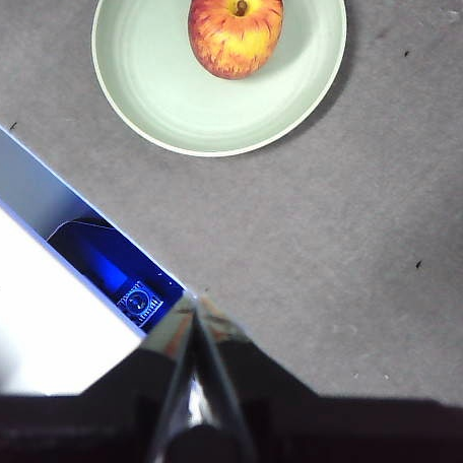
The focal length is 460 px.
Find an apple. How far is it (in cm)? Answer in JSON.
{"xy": [234, 24], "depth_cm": 31.1}
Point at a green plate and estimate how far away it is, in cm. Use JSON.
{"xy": [158, 78], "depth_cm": 38.9}
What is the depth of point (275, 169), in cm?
36.9
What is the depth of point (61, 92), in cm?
39.9
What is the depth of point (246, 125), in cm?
37.1
